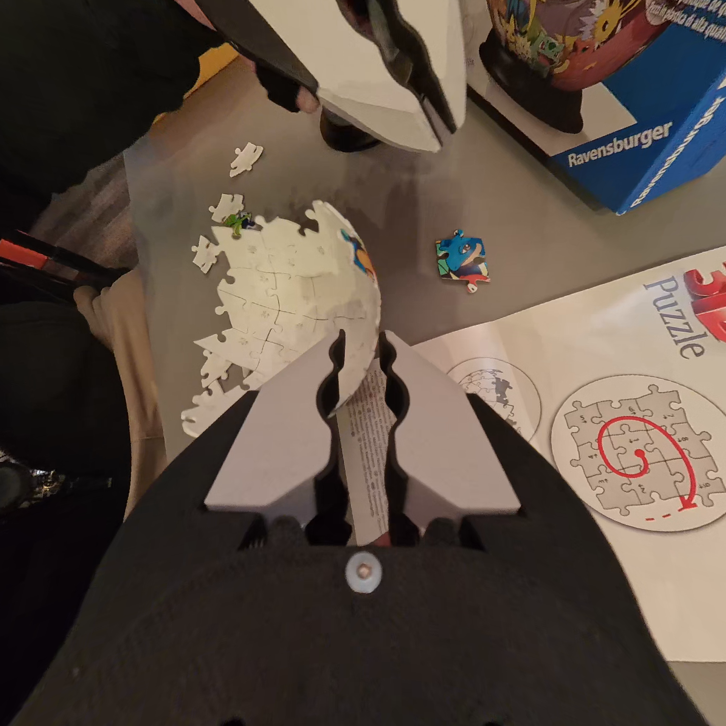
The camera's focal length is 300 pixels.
nearer of the sheet near (589, 392) and the narrow printed paper strip near (366, 452) - the sheet
nearer of the spot at (512, 506) and the box near (629, 137) - the spot at (512, 506)
nearer of the spot at (196, 139) and the spot at (340, 234) - the spot at (340, 234)
nearer of the spot at (538, 137) and the spot at (64, 205) - the spot at (538, 137)
nearer of the spot at (124, 309) and the spot at (669, 326) - the spot at (669, 326)
